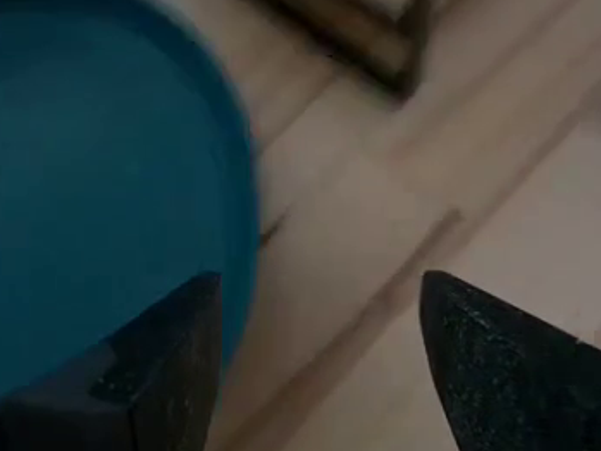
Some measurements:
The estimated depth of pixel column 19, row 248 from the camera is 17.4 centimetres.
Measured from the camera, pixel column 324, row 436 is 15.5 centimetres away.
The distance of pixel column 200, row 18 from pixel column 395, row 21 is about 8.3 centimetres.
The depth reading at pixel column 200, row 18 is 20.6 centimetres.
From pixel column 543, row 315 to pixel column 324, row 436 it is 7.1 centimetres.
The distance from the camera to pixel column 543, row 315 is 16.2 centimetres.
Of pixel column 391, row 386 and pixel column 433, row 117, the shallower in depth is pixel column 391, row 386.
